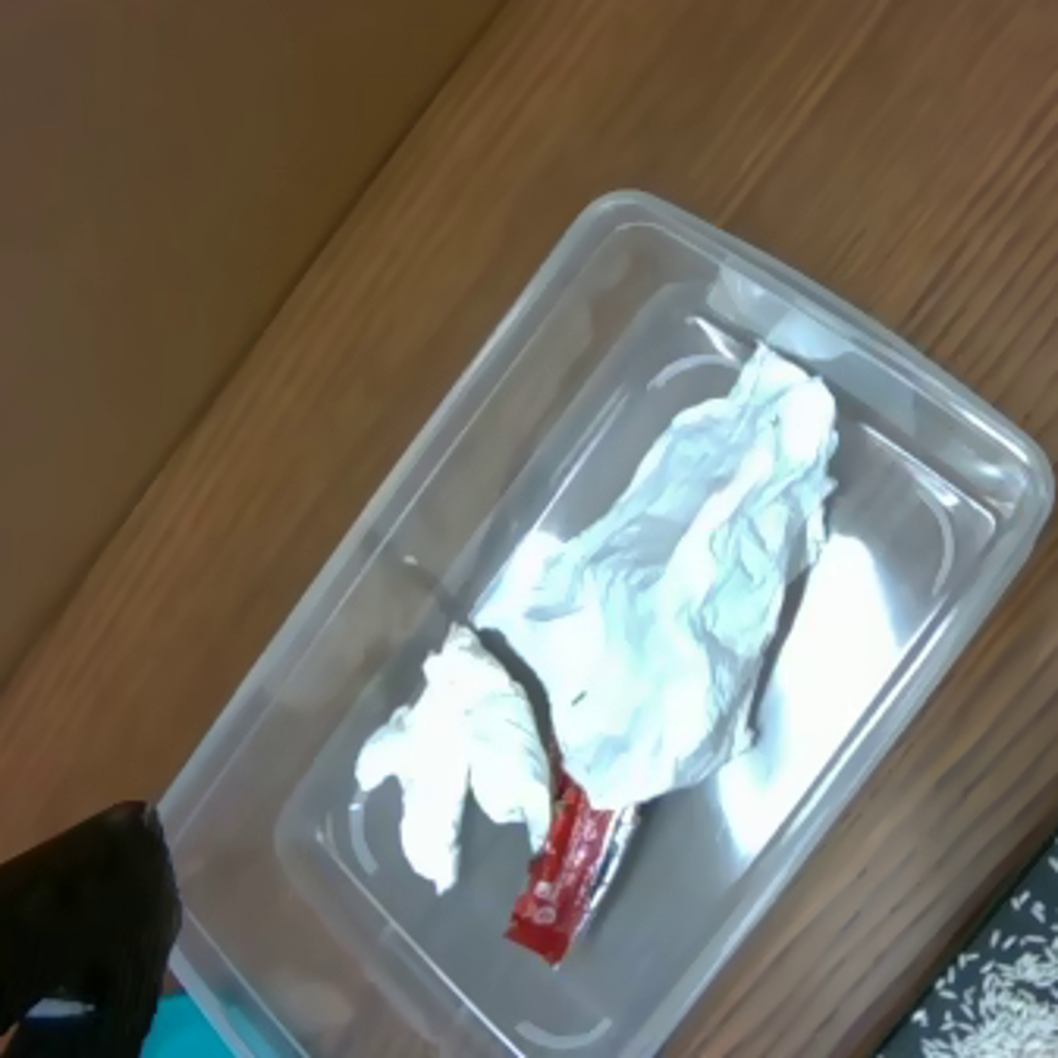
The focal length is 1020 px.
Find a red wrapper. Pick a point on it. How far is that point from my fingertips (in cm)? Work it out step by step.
Where the fingertips would meet: pixel (654, 862), depth: about 9.5 cm
Red wrapper: pixel (572, 871), depth: about 38.7 cm
Ahead = object depth - fingertip depth = 38.7 - 9.5 = 29.2 cm
Right of the fingertips: about -3.2 cm
Down from the fingertips: about 11.1 cm
Distance = sqrt(ahead^2 + right^2 + down^2) = sqrt(29.2^2 + (-3.2)^2 + 11.1^2) = 31.4 cm
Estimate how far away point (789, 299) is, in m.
0.347
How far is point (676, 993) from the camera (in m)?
0.399
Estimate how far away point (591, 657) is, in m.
0.405
